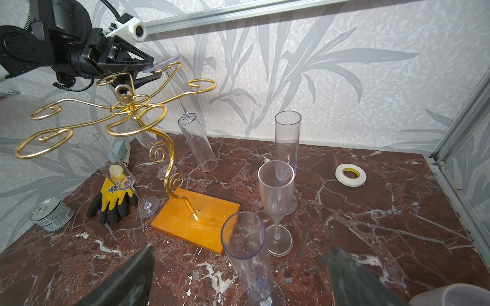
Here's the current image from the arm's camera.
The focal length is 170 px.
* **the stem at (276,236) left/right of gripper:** Right
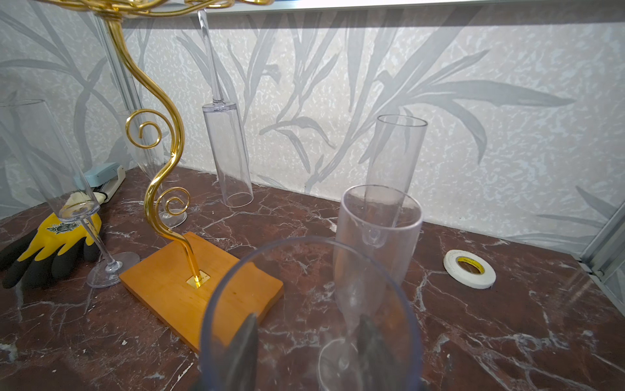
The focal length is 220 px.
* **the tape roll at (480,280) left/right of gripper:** Right
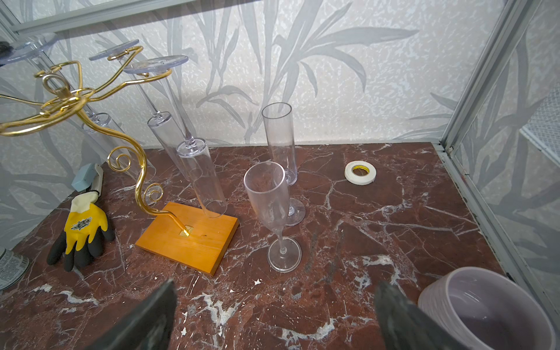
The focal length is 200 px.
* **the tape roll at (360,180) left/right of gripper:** Right
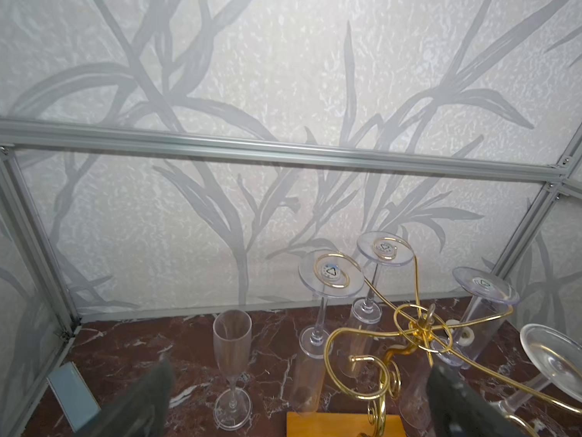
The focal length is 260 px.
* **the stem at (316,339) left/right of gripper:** Right
